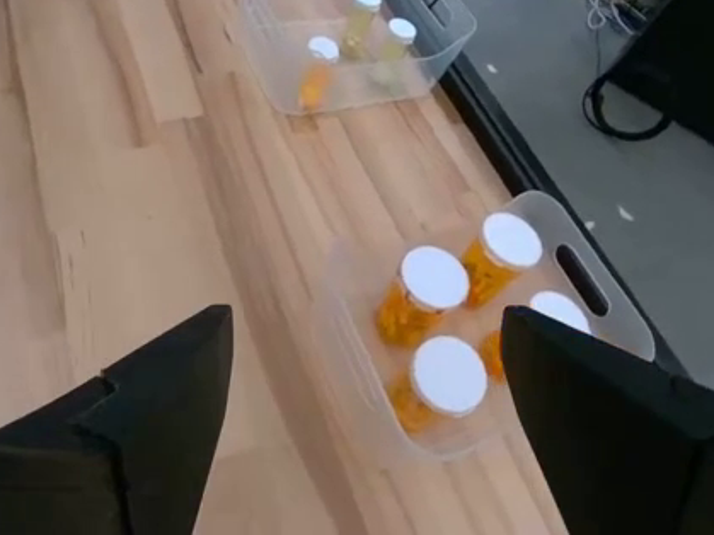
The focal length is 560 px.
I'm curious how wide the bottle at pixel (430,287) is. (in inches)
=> 1.6 inches.
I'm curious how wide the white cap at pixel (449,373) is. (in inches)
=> 1.8 inches.
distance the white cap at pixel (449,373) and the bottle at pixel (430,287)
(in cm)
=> 5.4 centimetres.
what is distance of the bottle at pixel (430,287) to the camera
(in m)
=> 0.343 metres.
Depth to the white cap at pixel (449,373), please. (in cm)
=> 32.0 centimetres.
